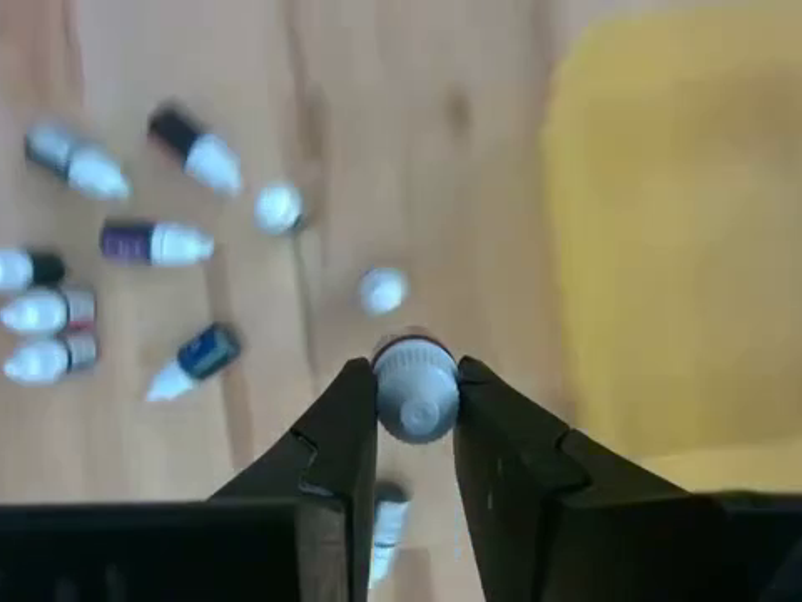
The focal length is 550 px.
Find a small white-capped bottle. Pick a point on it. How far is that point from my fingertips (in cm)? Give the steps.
Where the fingertips would meet: at (422, 391), depth: about 10.9 cm
Small white-capped bottle: at (49, 310), depth: about 22.9 cm
Ahead = object depth - fingertip depth = 22.9 - 10.9 = 12.0 cm
Right of the fingertips: about -14.6 cm
Down from the fingertips: about -1.3 cm
Distance = sqrt(ahead^2 + right^2 + down^2) = sqrt(12.0^2 + (-14.6)^2 + (-1.3)^2) = 18.9 cm
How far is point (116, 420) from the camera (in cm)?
26.3
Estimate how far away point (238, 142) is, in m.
0.25
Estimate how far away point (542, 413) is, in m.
0.08
